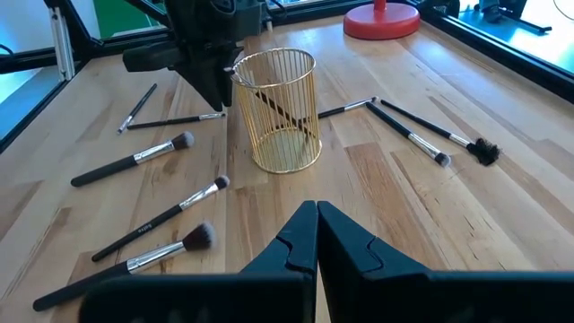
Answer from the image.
Prompt: is it lined up with the thin brush at pixel column 220, row 183 within 5 centimetres or not
Response: no

Prompt: In the photo, does the larger dark-bristled brush at pixel column 182, row 142 appear to the left of the hand?
Response: yes

Prompt: Would the hand remain short of the thin brush at pixel column 220, row 183 following a 10 centimetres forward move along its axis?
Response: yes

Prompt: How far forward of the tool tip is the larger dark-bristled brush at pixel column 182, row 142, along the tool axis?
Response: 25.0 centimetres

